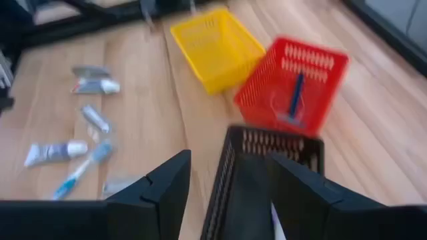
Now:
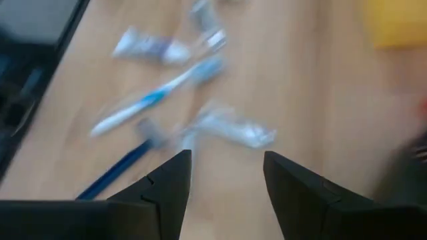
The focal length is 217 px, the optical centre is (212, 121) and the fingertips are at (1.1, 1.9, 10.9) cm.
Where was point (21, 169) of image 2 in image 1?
out of view
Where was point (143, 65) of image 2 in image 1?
[52, 164]
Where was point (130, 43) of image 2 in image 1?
[38, 152]
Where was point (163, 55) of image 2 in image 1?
[66, 151]
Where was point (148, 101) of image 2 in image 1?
[62, 190]
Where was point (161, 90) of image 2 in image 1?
[71, 177]
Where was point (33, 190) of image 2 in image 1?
out of view
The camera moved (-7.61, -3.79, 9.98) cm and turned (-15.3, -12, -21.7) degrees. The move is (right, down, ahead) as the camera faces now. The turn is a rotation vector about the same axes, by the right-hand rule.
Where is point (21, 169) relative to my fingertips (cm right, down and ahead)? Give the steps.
Same point in image 1: out of view, so can't triangulate
Depth ≈ 24.4 cm
Right of the camera ≈ -21.7 cm
Down from the camera ≈ 5.4 cm
Offset = (right, down, depth) - fingertips = (-21.7, 5.4, 24.4) - (1.1, 1.9, 10.9) = (-22.8, 3.5, 13.5) cm
If I closed now, would that point be between the fingertips? no
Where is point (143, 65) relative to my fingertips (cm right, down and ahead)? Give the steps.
Same point in image 1: (52, 164)
Lens distortion: small
With the camera's turn undone = (52, 164) rotated by (15.3, 12, 21.7) degrees = (117, 57)
Disparity in x = 117 - 143 = -26 px
Pixels from centre = 117 - 212 = -95 px
Depth = (focal length × move right - pixels from centre × move ahead) / disparity = (217 × (-7.61) - (-95) × 9.98) / (-26) = (-1651.37 - (-948.1)) / (-26) = -703.27 / (-26) = 27.0 cm
Right of the camera = (x - centre x) × depth / focal length = (143 - 212) × 27.0 / 217 = -8.6 cm
Down from the camera = (y - centre y) × depth / focal length = (65 - 121) × 27.0 / 217 = -7.0 cm
Offset = (right, down, depth) - fingertips = (-8.6, -7.0, 27.0) - (1.1, 1.9, 10.9) = (-9.7, -8.9, 16.1) cm
If I closed now, would that point be between the fingertips? no
